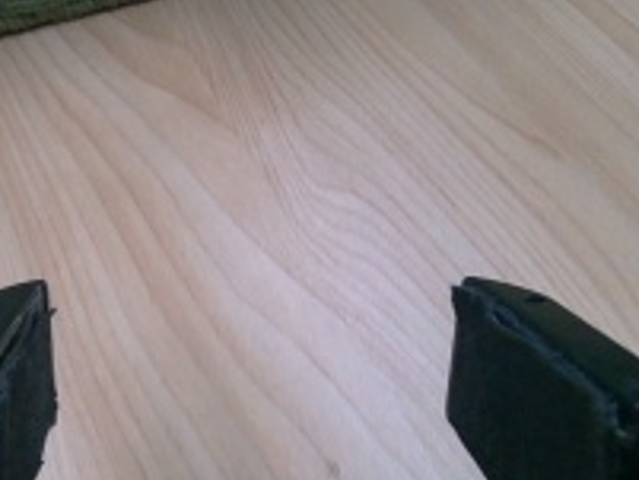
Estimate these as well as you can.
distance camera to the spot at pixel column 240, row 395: 188 millimetres
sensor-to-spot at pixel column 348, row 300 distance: 210 millimetres
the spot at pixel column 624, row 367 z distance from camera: 77 millimetres
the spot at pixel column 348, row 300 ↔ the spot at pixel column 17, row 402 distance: 141 millimetres
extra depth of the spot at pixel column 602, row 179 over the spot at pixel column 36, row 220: 34 millimetres
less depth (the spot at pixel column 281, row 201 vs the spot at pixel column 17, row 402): The spot at pixel column 17, row 402
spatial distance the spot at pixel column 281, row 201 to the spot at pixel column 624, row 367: 161 millimetres
